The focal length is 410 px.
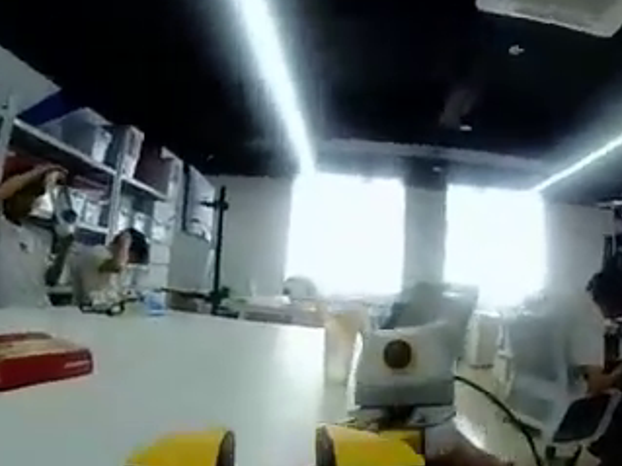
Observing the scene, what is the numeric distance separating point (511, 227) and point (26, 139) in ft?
18.025

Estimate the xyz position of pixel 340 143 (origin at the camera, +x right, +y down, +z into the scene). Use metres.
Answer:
(0.362, -1.101, 4.999)

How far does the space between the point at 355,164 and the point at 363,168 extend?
0.115m

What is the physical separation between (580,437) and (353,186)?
4.363m

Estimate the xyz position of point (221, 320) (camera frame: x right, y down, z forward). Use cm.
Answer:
(-42.5, 41.7, 190.4)

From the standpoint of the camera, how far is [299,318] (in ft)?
10.252

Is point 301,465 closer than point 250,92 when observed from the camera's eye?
Yes

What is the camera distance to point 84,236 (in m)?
3.608

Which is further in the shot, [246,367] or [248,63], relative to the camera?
[248,63]

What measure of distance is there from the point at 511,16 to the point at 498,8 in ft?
1.493

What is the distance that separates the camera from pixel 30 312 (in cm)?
119.4

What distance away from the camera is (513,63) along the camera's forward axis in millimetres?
2783

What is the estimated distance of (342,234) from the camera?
522.6 cm

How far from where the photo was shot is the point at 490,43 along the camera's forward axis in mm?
2603

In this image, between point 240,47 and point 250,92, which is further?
point 250,92

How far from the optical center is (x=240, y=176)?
555.0cm

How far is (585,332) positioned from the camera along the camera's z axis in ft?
4.845

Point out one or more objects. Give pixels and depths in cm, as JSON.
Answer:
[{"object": "red box", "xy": [18, 359], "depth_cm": 49.3}]
